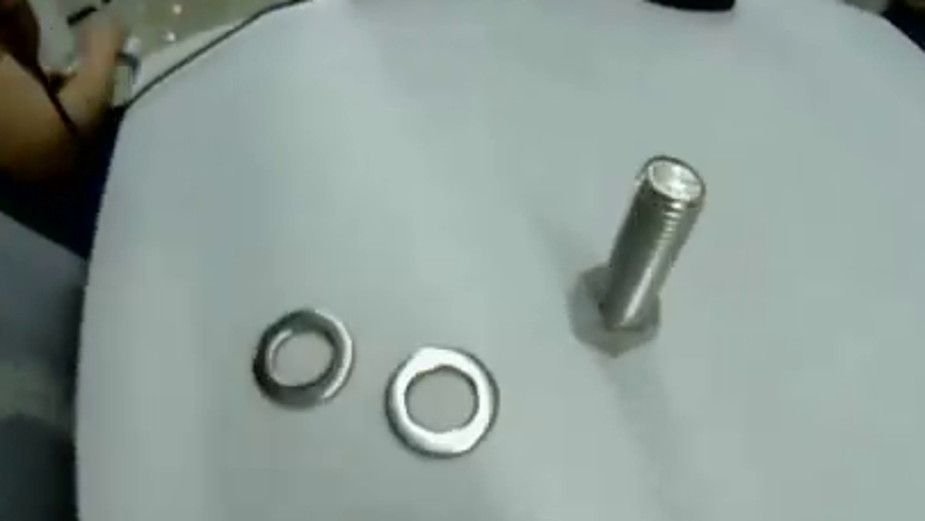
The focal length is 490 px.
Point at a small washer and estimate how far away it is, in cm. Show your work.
Position in the image: (432, 442)
Edge pixels: (387, 402), (496, 402)
Apparent size = 496 - 387 = 109 px
Physical size ~ 3.5 cm
Depth = focal length * physical size / apparent size = 490 * 3.5 / 109 = 15.7 cm
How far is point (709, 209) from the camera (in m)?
0.180
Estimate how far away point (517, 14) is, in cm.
28.2
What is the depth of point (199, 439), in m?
0.155
